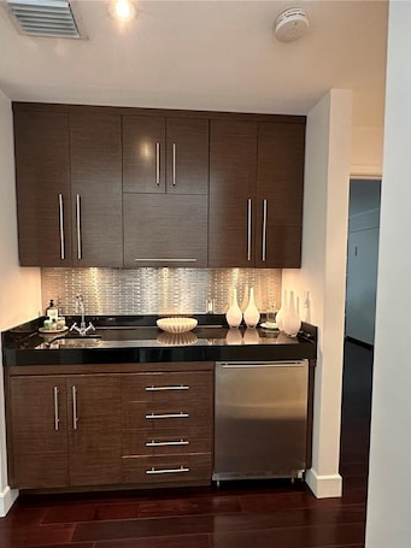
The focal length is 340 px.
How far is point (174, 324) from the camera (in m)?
2.512
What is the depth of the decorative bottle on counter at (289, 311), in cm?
238.9
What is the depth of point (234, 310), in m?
2.637
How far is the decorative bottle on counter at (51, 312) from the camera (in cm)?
253.3
